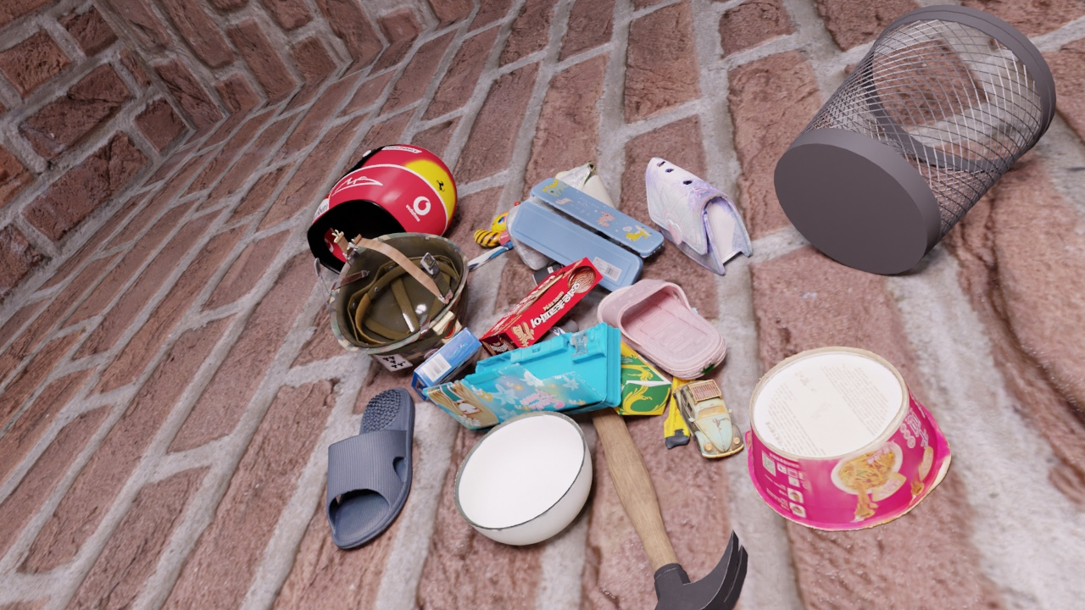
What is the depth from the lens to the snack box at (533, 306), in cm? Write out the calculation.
Edges: (489, 355), (590, 261)
Actual span across the line of sight ≈ 18.8 cm
Span in the image = √((590 - 489)² + (355 - 261)²) = 138 px
Focal length ≈ 780 px
Depth = focal length · actual span / span in the image = 780 · 18.8 / 138 = 106.3 cm
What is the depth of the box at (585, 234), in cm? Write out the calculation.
Edges: (517, 205), (642, 267)
Actual span across the line of sight ≈ 19.8 cm
Span in the image = √((642 - 517)² + (267 - 205)²) = 140 px
Depth = focal length · actual span / span in the image = 780 · 19.8 / 140 = 110.3 cm
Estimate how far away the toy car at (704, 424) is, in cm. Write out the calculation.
Edges: (691, 381), (726, 456)
Actual span across the line of sight ≈ 8.7 cm
Span in the image = √((726 - 691)² + (456 - 381)²) = 83 px
Depth = focal length · actual span / span in the image = 780 · 8.7 / 83 = 81.8 cm
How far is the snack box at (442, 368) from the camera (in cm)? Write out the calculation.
Edges: (413, 389), (477, 338)
Actual span across the line of sight ≈ 10.9 cm
Span in the image = √((477 - 413)² + (389 - 338)²) = 82 px
Depth = focal length · actual span / span in the image = 780 · 10.9 / 82 = 103.7 cm
